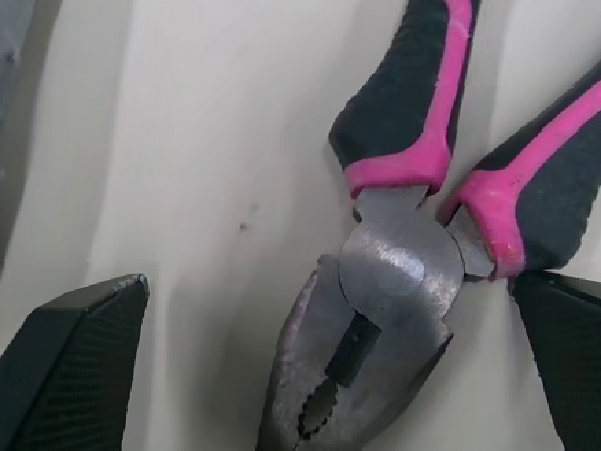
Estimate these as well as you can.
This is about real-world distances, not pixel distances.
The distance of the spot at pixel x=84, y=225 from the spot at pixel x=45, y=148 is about 0.02 meters.
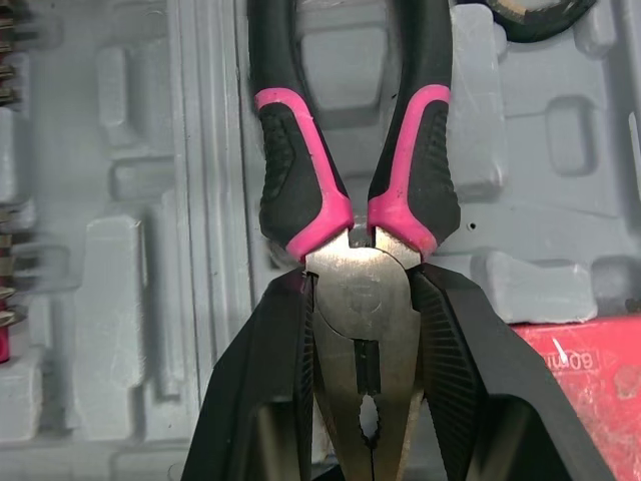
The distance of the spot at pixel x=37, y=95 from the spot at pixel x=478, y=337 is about 0.15 meters.
